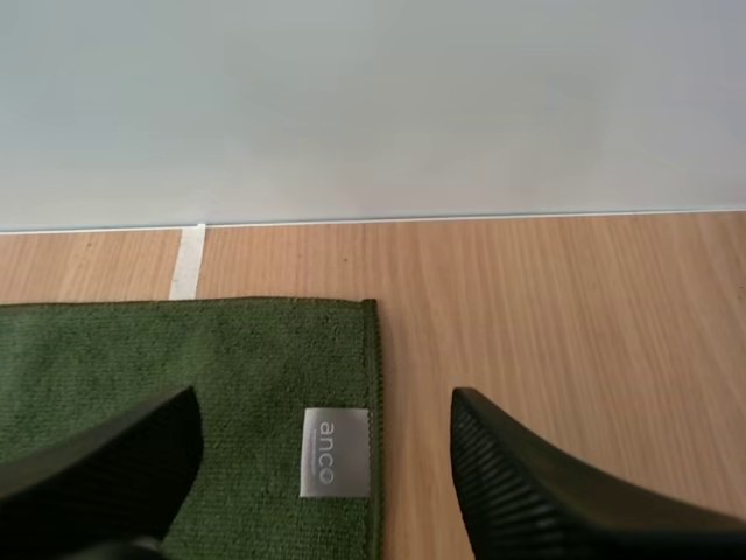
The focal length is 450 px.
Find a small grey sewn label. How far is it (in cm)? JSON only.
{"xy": [337, 450], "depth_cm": 17.1}
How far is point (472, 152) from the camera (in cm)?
16.4
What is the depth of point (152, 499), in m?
0.093
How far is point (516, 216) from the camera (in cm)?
20.6
